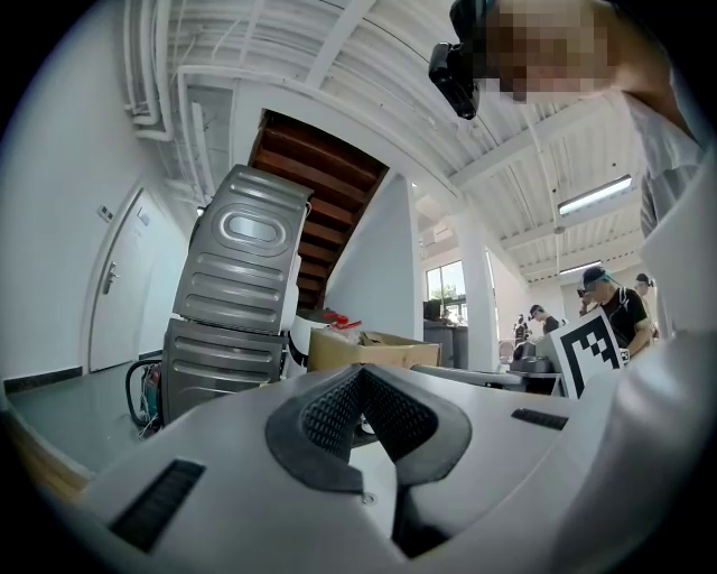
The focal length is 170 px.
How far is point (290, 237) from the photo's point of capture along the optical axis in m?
0.813

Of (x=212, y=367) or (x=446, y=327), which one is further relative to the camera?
(x=446, y=327)

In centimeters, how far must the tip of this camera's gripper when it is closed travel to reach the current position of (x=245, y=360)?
73.4

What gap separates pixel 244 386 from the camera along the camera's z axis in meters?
0.560

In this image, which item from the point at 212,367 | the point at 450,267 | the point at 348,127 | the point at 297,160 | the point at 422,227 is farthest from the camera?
the point at 450,267

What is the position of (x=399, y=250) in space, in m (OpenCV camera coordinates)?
(0.329, -0.272, 1.390)

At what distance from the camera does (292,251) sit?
80.7cm

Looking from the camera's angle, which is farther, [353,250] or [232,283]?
[353,250]

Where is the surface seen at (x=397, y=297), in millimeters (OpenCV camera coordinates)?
(286, 116, 1293)

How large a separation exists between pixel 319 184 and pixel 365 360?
1620 millimetres

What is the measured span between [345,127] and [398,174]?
2.558 feet

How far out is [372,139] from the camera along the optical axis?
1158 millimetres

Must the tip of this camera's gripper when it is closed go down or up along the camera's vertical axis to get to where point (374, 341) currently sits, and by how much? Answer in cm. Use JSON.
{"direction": "down", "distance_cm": 34.9}

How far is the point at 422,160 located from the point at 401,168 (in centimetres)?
21.6

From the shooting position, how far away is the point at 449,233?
3.046 meters

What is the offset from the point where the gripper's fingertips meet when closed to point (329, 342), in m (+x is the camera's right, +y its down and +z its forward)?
(-0.152, 0.230, 0.660)

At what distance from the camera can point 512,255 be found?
9.862 ft

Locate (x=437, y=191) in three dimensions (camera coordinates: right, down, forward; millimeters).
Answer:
(833, -992, 1605)

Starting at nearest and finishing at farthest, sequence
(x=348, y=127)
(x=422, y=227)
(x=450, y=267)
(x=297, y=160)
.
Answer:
(x=348, y=127) < (x=297, y=160) < (x=422, y=227) < (x=450, y=267)

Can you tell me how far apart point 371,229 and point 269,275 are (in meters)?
1.414

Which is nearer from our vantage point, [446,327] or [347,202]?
[446,327]

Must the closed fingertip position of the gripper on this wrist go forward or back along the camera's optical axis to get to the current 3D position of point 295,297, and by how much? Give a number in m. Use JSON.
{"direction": "forward", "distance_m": 0.704}

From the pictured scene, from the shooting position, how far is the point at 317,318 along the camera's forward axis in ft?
4.726

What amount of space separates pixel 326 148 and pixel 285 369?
69.59 inches

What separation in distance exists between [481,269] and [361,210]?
144.3cm

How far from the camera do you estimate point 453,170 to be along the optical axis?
5.178ft

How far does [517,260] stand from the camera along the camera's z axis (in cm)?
320.5
